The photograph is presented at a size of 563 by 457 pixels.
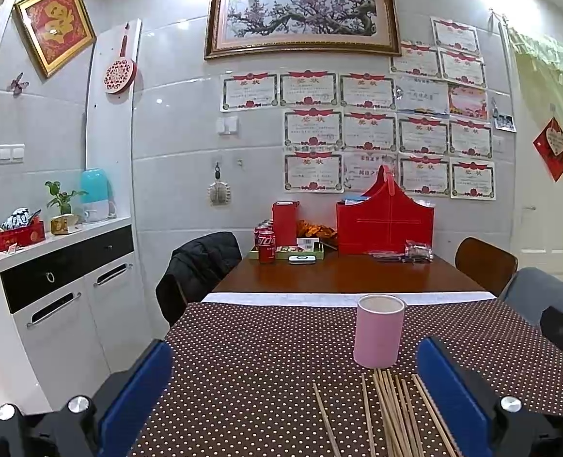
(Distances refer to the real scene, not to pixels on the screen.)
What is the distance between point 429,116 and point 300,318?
1203 millimetres

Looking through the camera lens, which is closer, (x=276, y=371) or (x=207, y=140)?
(x=276, y=371)

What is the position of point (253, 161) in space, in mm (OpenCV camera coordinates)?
(-136, -324, 1410)

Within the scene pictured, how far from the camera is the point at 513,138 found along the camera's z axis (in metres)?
1.226

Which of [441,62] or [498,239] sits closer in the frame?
[441,62]

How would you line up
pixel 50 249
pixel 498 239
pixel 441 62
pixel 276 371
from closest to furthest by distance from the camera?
pixel 276 371 < pixel 50 249 < pixel 441 62 < pixel 498 239

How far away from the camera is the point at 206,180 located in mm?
1448

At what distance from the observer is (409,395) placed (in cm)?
37.3

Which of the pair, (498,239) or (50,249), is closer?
(50,249)

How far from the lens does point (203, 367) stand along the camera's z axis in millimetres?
468

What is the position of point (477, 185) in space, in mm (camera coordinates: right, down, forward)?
(1007, -247, 1298)

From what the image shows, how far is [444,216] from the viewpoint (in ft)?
4.416

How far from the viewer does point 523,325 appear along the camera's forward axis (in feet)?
1.679

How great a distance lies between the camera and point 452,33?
117.2cm

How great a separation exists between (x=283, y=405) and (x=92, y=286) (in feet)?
3.814

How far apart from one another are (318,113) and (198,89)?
2.029 feet

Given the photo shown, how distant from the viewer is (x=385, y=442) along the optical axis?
0.949ft

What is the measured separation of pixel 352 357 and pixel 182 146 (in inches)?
51.35

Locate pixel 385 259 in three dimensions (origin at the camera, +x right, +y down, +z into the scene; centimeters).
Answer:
(41.2, 11.9, 112.4)

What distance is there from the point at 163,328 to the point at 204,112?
1.242 m

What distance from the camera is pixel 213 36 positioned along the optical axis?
129.9 centimetres

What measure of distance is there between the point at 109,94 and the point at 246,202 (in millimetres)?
1055

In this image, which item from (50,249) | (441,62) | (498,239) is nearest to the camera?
(50,249)
